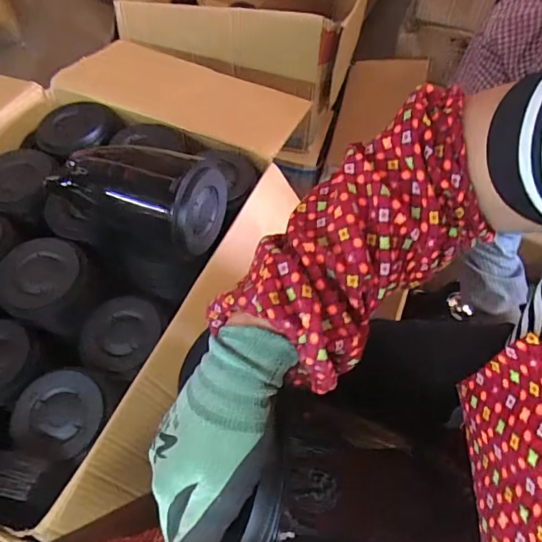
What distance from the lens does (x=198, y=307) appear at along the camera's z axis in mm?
581

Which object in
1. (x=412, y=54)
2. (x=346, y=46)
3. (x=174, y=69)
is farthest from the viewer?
(x=412, y=54)

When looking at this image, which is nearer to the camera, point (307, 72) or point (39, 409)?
point (39, 409)

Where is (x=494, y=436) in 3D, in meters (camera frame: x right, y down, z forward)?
(0.134, 0.100, 0.289)

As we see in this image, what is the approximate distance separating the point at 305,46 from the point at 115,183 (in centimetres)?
64.4

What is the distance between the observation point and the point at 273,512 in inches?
11.86

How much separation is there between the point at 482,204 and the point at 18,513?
53.6 centimetres

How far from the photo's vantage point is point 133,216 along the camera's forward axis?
0.602 m

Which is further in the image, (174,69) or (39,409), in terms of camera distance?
(174,69)

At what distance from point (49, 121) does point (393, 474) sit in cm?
76.1

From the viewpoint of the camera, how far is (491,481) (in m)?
0.293

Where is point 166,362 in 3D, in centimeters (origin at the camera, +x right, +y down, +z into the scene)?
(-12.6, 11.1, 58.2)

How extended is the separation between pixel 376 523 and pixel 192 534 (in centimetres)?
13.0

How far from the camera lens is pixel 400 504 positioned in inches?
13.36

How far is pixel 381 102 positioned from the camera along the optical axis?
1549 millimetres

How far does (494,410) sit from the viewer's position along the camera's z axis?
0.293m

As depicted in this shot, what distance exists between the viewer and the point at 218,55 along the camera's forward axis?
109.9cm

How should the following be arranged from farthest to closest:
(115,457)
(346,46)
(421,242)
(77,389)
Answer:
(346,46) → (77,389) → (115,457) → (421,242)

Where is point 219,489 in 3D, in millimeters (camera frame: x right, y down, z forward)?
(-29, 122, 268)

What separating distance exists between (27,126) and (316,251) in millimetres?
755

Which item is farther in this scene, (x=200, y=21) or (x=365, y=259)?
(x=200, y=21)

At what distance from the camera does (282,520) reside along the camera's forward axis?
30.2 cm

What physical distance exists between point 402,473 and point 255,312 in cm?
17.5
